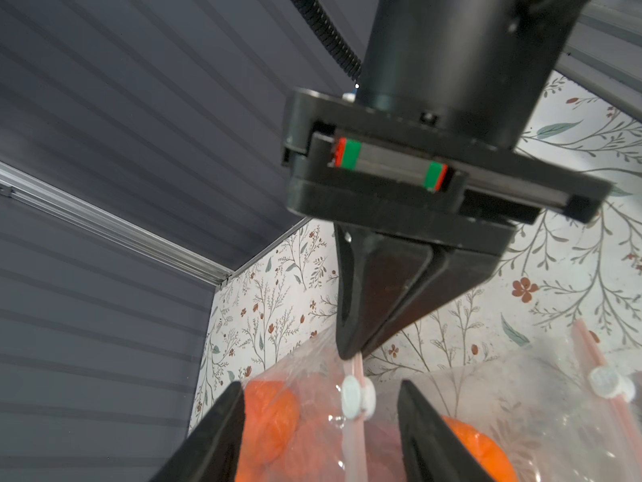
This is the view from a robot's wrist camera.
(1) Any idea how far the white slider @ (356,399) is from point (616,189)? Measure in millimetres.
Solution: approximately 268 mm
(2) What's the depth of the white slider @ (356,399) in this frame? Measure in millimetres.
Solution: approximately 113 mm
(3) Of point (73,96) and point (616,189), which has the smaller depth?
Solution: point (616,189)
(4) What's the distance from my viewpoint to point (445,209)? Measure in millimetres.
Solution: approximately 76 mm
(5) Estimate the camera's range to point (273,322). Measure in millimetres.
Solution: approximately 454 mm
